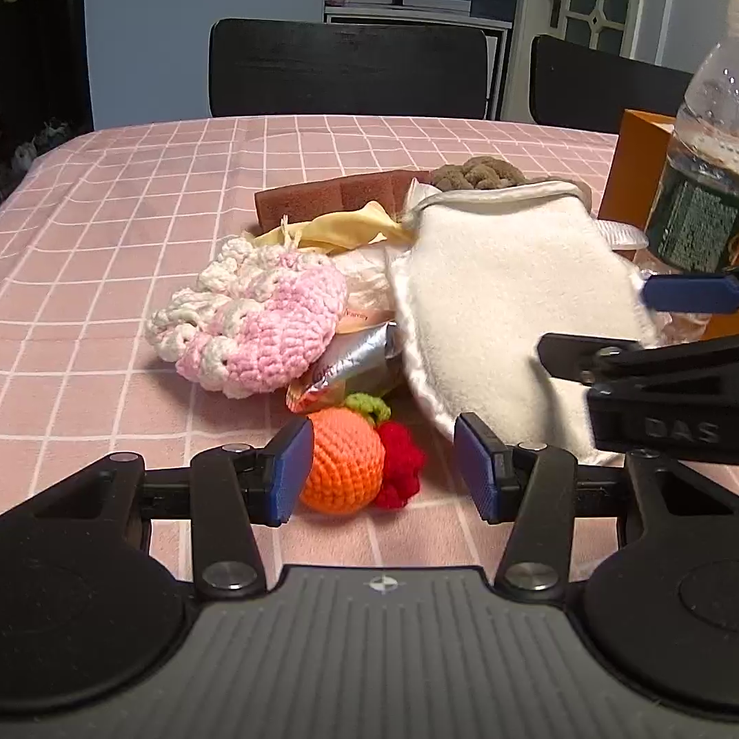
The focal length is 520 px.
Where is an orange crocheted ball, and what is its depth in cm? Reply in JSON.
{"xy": [347, 467], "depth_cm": 18.5}
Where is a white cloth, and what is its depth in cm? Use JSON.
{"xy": [508, 267], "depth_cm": 25.3}
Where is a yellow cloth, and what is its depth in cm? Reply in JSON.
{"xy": [331, 233], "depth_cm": 31.4}
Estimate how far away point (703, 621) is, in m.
0.045
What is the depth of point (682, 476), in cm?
8.2
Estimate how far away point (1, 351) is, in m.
0.275
